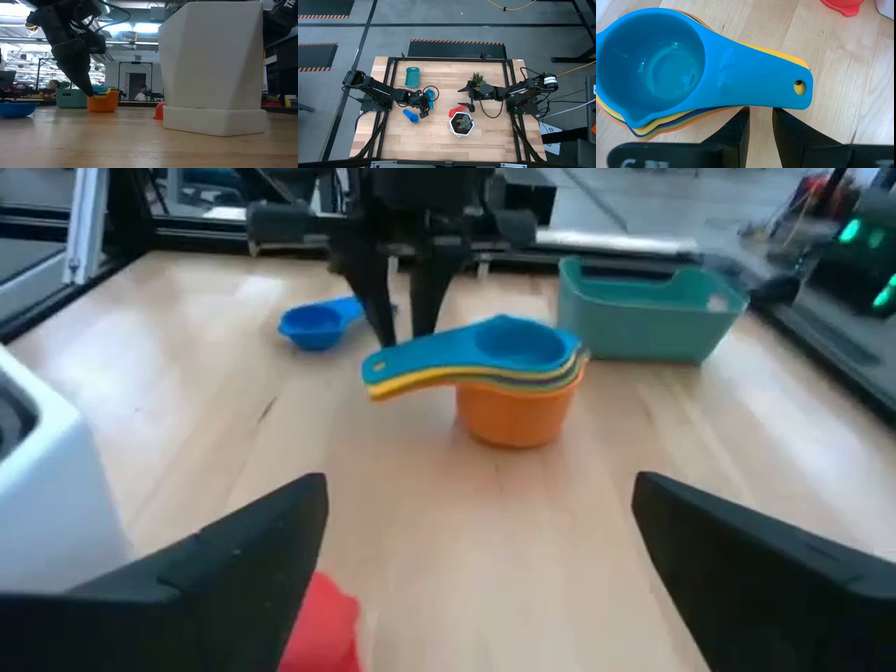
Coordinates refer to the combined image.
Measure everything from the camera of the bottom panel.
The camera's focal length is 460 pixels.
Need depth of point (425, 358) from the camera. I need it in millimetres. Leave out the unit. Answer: 279
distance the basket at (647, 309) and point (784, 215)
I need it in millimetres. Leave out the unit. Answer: 4538
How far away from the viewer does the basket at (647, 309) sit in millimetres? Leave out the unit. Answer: 373
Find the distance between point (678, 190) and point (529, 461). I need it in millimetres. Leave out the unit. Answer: 5353
